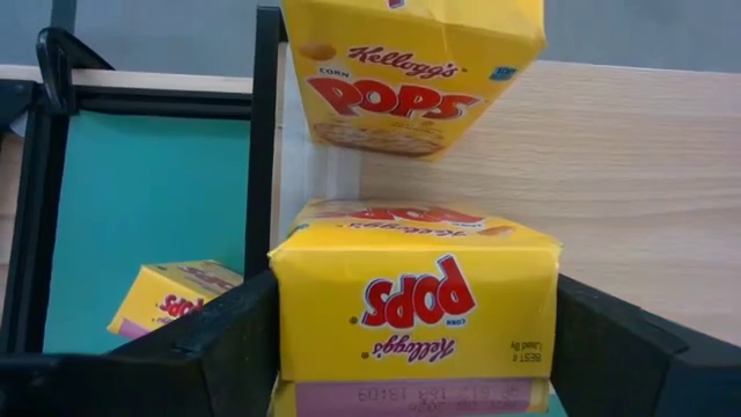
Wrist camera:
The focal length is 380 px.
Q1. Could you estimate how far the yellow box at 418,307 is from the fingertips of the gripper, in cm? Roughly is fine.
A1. 3

